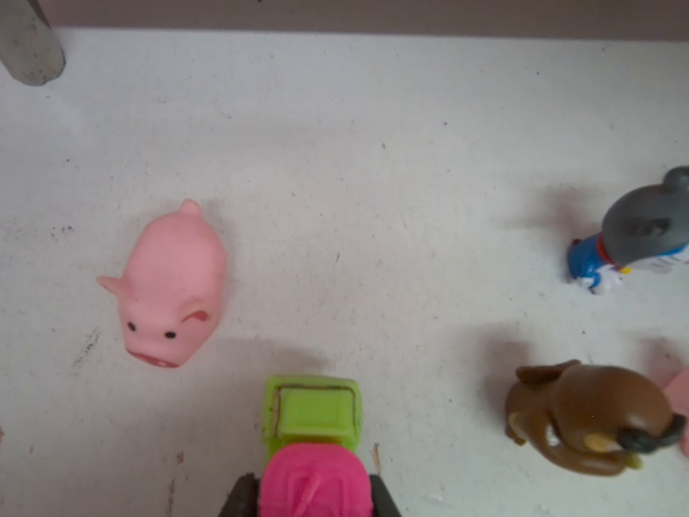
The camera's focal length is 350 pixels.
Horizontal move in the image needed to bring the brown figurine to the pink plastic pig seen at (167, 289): left.
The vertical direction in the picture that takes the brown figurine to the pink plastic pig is up.
